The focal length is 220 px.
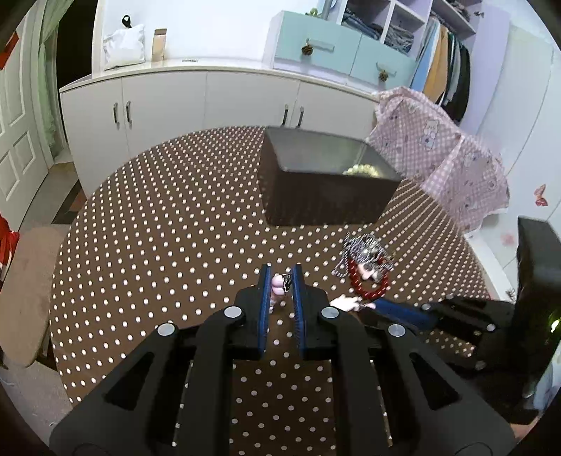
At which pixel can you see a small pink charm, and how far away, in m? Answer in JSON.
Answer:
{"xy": [277, 285], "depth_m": 0.125}

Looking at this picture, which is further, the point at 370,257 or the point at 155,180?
the point at 155,180

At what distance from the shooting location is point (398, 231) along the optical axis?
0.25m

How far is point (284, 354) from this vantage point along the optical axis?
13.5cm

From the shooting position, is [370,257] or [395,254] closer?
[370,257]

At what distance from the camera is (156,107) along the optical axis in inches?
26.79

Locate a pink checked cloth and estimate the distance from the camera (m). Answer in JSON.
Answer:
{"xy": [439, 157], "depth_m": 0.618}

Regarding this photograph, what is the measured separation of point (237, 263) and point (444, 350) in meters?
0.22

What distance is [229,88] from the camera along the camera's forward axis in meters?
0.70

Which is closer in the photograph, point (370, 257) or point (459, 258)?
point (370, 257)

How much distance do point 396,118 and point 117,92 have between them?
4.057 feet

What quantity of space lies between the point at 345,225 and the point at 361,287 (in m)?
0.08

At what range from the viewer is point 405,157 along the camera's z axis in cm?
79.2

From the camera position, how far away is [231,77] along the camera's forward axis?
2.197ft

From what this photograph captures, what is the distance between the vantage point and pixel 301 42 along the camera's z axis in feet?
2.16

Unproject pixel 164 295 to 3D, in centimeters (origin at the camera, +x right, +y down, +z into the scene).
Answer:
(-8.8, 5.2, 14.4)

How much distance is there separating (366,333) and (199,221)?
17.9 cm

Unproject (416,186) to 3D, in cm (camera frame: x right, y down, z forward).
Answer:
(26.4, -7.7, 35.8)

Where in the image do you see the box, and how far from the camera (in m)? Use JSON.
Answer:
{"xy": [329, 196], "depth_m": 0.201}

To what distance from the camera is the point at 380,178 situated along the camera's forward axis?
0.644ft
